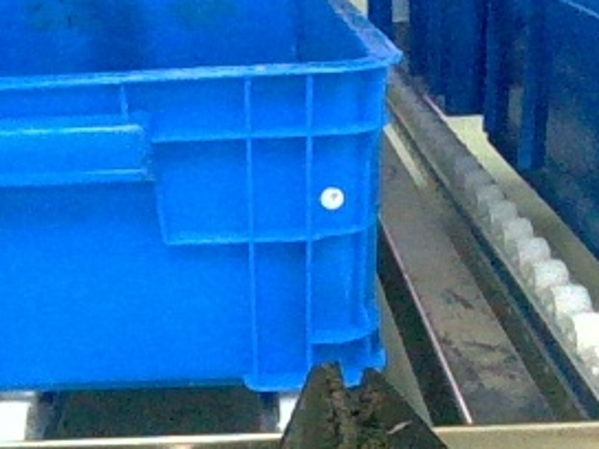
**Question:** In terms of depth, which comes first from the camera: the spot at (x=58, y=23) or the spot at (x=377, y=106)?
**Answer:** The spot at (x=377, y=106)

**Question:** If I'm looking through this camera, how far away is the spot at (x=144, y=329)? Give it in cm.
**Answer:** ~41.7 centimetres

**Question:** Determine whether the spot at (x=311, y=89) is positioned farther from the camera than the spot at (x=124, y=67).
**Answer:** No

